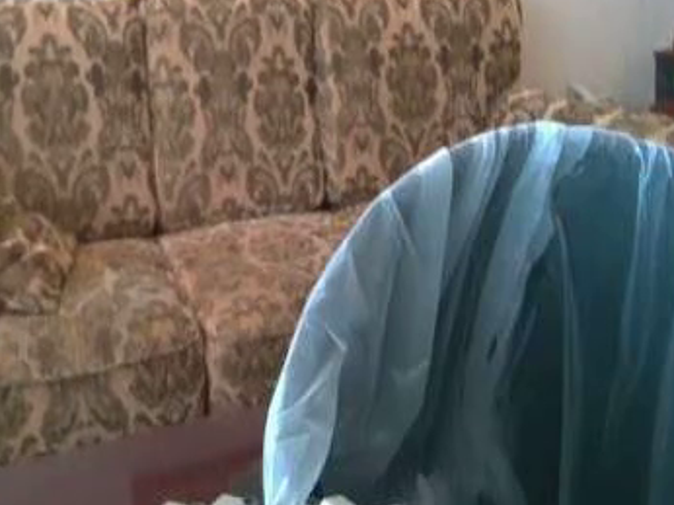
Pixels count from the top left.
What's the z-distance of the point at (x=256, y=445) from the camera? 0.95 m
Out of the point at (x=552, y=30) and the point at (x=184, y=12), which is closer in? The point at (x=184, y=12)
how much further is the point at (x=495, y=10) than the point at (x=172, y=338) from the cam 0.97 m
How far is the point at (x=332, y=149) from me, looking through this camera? 2.13 m
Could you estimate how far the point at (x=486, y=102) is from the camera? 2.35 m
